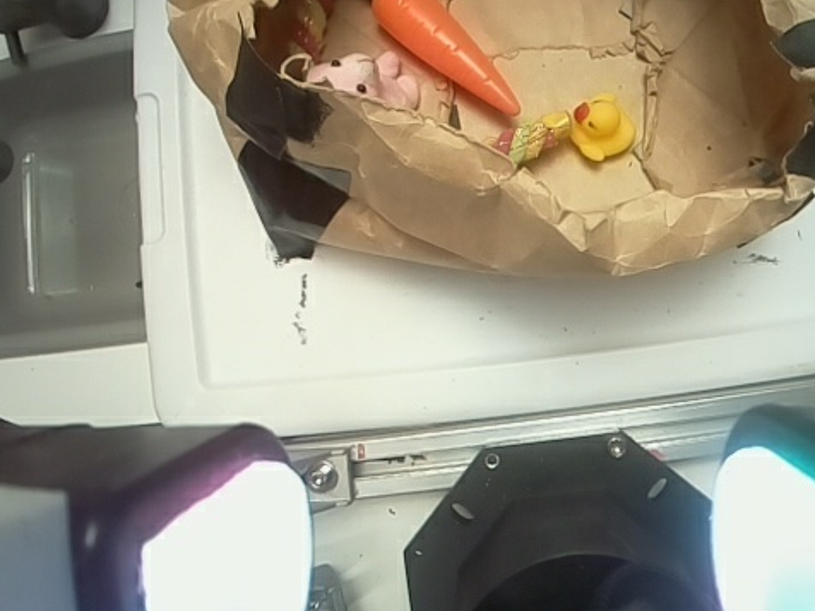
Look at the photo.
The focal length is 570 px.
Input: A curtain drawn sideways across the camera's view hides the yellow duck sooner than the orange toy carrot. Was it drawn from the left or right?
Output: right
Input: With zero at the image's left edge, would a horizontal ruler reading at the yellow duck exceed one at the orange toy carrot?
Output: yes
Input: Cutting away the image from the bottom up, is the orange toy carrot gone before the yellow duck?
Output: no
Input: If fog creeps into the image from the bottom edge, which of the yellow duck or the orange toy carrot is swallowed first?
Output: the yellow duck
